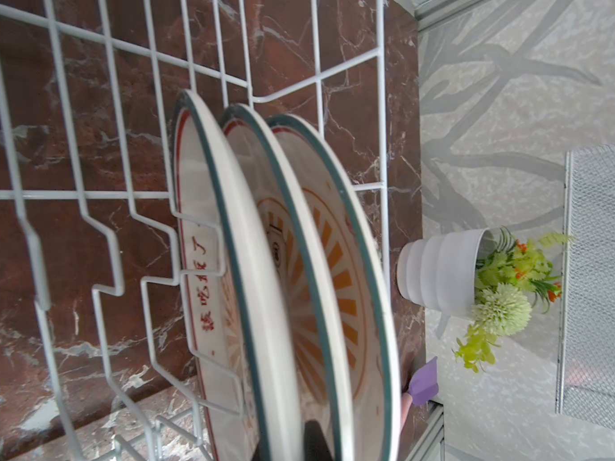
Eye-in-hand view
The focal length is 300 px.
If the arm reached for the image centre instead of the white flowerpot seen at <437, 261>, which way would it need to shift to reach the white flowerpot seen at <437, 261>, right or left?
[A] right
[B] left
A
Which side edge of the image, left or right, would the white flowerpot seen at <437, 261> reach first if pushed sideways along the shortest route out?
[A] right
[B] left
A
